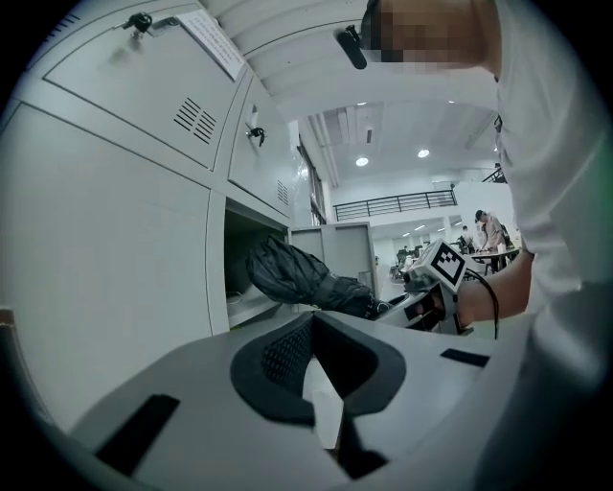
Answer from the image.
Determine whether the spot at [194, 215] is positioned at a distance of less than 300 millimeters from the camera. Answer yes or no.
yes
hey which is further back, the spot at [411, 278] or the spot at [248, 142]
the spot at [248, 142]
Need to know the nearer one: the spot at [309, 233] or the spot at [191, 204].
the spot at [191, 204]
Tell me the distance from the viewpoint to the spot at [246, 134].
~267 millimeters
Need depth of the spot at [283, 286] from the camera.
~233 millimeters
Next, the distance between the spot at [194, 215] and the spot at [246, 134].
~230 millimeters
